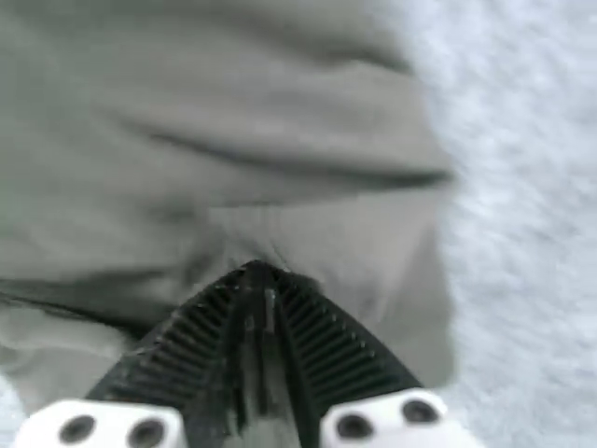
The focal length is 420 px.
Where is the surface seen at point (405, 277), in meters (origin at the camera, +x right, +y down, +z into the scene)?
(0.036, 0.019, 0.136)

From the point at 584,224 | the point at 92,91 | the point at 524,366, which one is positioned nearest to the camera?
the point at 92,91

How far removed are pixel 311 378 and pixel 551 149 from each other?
3.73 inches

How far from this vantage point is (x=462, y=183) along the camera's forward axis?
127 millimetres

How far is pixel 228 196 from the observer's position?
0.124 meters

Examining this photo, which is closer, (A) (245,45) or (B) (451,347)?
(A) (245,45)

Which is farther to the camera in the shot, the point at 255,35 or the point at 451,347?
the point at 451,347

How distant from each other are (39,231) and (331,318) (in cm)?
9.0

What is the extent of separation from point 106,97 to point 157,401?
0.076m

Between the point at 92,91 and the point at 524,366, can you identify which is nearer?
the point at 92,91

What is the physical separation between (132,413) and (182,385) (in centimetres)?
1.2

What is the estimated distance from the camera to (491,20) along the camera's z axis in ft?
0.352

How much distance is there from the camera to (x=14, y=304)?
0.467 feet

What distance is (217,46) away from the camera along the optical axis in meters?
0.105

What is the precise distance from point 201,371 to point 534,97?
0.110 meters

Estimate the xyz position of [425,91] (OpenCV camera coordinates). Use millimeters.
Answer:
(36, -34, 114)

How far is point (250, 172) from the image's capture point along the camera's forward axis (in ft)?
0.394

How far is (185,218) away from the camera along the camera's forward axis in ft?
0.417

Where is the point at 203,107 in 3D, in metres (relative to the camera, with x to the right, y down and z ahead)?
(-0.023, -0.029, 0.111)

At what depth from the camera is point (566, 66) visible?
0.112 metres

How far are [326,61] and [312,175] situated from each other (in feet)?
0.100

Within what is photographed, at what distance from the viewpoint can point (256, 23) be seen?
102 mm

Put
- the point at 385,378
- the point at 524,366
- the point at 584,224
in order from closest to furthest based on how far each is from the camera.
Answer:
the point at 385,378, the point at 584,224, the point at 524,366
